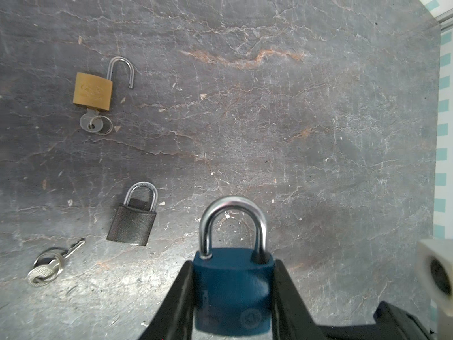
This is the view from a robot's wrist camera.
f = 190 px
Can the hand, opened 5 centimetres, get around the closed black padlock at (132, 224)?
yes
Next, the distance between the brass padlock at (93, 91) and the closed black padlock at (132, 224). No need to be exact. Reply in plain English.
Straight-line distance, the brass padlock at (93, 91) to the closed black padlock at (132, 224): 11 centimetres.
